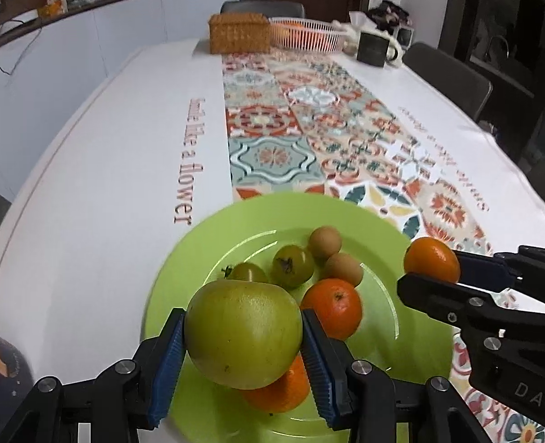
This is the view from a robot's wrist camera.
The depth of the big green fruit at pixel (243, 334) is 8.8 cm.
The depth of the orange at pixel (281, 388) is 11.9 cm.
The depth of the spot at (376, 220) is 22.6 cm.
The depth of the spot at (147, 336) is 14.5 cm.
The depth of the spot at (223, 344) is 8.7 cm.
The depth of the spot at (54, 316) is 16.1 cm.
